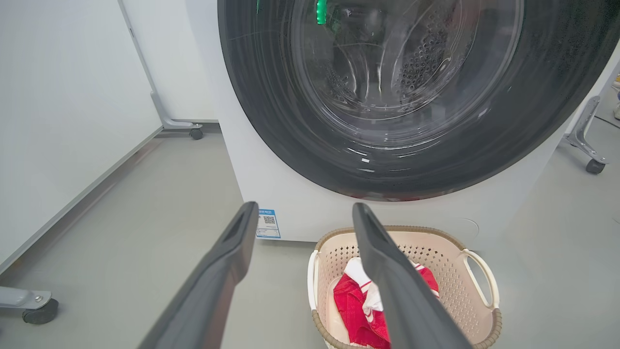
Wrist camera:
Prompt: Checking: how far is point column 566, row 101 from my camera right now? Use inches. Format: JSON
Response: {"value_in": 11.0}

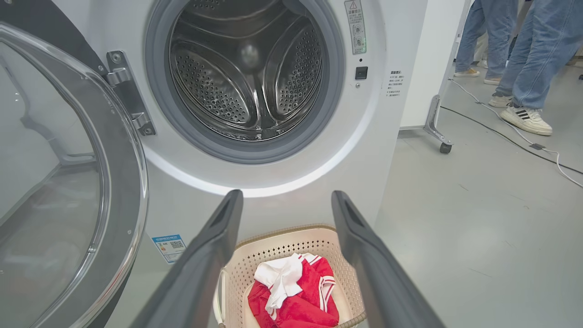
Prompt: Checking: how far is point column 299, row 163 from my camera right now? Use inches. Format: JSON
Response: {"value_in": 18.3}

